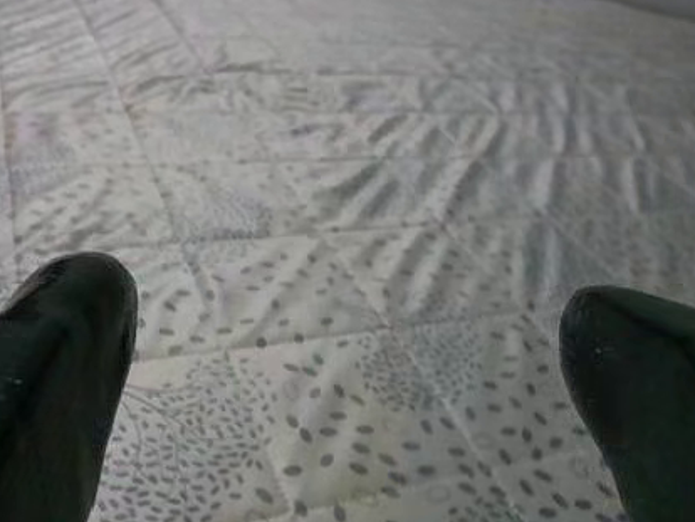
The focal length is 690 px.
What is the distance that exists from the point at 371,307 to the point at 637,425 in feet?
1.064

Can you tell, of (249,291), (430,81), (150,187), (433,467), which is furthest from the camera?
(430,81)

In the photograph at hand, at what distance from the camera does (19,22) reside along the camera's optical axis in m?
0.683

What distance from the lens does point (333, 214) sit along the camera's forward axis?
487 millimetres

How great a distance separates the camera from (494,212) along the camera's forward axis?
534 millimetres

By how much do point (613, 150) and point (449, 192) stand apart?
0.234 metres

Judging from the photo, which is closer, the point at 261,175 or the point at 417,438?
the point at 417,438

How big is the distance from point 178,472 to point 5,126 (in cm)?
34.5

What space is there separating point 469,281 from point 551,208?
148 mm

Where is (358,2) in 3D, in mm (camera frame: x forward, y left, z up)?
(956, -15, 365)

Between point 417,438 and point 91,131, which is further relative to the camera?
point 91,131

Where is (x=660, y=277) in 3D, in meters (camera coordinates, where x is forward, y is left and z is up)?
(0.501, -0.225, -0.012)

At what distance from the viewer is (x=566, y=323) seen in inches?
4.17

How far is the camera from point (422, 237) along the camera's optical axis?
483 millimetres

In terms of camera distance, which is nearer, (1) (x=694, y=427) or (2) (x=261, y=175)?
(1) (x=694, y=427)

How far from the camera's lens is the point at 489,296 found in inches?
17.36

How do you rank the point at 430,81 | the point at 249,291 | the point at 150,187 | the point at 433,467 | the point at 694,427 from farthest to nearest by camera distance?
the point at 430,81 → the point at 150,187 → the point at 249,291 → the point at 433,467 → the point at 694,427

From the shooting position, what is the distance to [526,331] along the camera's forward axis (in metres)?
0.416

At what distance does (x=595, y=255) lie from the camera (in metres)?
0.507

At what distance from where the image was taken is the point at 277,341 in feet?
1.205

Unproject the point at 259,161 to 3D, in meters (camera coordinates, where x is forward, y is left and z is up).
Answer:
(0.530, 0.069, 0.078)

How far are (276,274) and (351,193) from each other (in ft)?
0.413

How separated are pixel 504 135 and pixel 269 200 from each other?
28.5 cm
